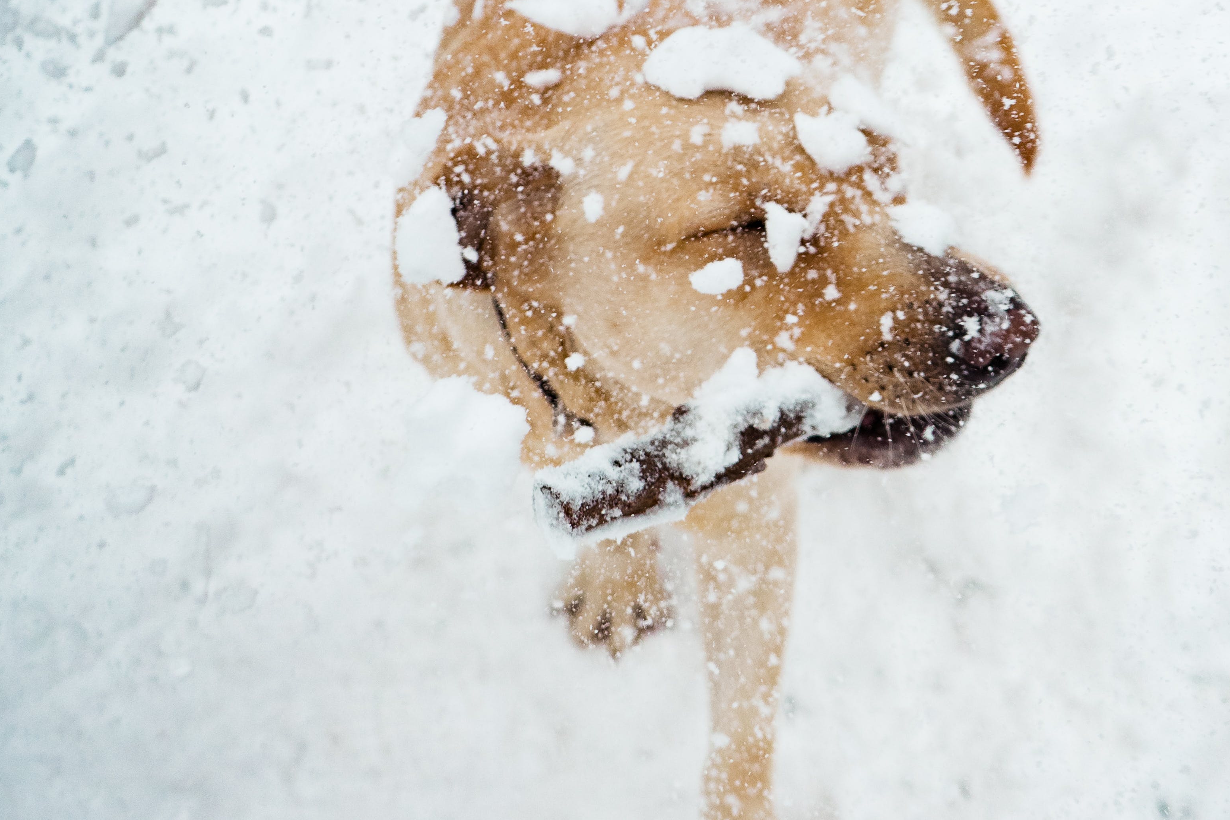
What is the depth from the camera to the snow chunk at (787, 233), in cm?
89.1
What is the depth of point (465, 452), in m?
1.010
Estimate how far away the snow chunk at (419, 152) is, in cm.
101.8
